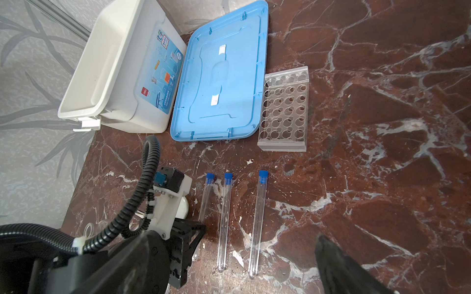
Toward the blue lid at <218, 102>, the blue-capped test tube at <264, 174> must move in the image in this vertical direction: up.
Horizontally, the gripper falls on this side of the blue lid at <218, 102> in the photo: right
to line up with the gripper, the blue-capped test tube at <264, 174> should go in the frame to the left.
